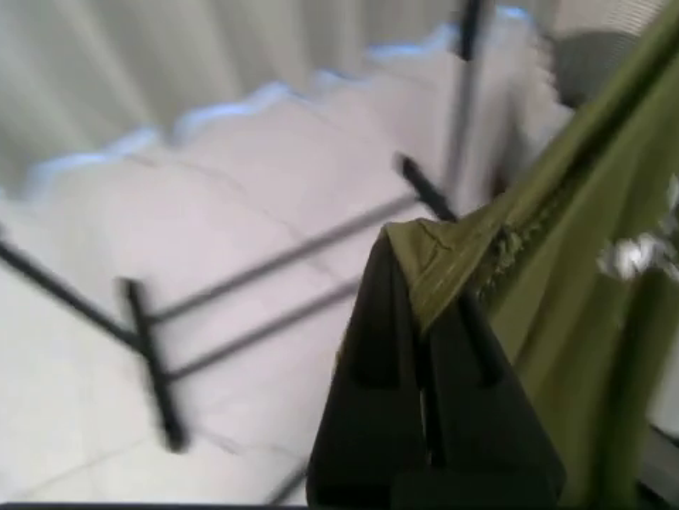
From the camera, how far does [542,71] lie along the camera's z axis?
67.1 cm

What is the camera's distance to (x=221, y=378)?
950mm

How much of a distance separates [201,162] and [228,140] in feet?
0.328

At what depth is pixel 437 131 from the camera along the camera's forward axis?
1.260 metres

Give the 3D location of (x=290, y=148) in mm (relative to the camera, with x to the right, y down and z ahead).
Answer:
(-131, -297, 1280)

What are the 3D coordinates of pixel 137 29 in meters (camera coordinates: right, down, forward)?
(-0.473, -0.534, 1.106)

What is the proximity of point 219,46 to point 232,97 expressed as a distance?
160 mm

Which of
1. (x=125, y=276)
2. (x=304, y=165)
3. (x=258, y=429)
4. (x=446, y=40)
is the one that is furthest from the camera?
(x=446, y=40)

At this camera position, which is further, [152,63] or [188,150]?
[188,150]

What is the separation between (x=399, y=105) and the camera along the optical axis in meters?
1.329

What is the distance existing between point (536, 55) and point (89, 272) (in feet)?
3.482

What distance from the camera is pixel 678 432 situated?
31.70 inches

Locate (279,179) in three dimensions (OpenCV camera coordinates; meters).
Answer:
(-0.155, -0.201, 1.224)

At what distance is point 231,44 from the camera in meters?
1.221

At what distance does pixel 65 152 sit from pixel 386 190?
892 millimetres

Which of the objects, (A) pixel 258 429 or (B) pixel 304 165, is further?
(B) pixel 304 165

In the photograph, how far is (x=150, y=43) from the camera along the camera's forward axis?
1.148 meters

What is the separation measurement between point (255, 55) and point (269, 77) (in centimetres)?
8.2

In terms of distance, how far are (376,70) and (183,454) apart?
116.6 cm

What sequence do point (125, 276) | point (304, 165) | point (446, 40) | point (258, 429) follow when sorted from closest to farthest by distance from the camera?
1. point (258, 429)
2. point (125, 276)
3. point (304, 165)
4. point (446, 40)

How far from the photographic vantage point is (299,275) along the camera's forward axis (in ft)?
3.476

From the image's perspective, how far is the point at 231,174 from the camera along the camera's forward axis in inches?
49.23

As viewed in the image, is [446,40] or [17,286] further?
[446,40]
